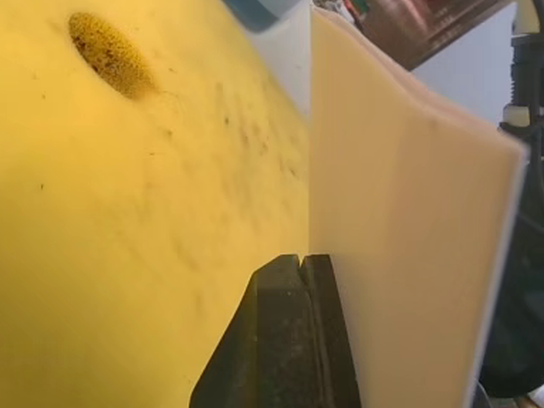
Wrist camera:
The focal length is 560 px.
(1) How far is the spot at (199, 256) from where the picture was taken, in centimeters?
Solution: 20.0 cm.
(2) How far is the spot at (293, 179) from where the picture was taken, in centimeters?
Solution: 30.0 cm.
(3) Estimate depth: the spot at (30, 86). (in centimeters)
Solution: 17.4 cm.
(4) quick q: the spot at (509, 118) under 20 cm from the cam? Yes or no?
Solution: No.
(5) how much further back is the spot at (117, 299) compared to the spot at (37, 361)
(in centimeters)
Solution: 3.0 cm.
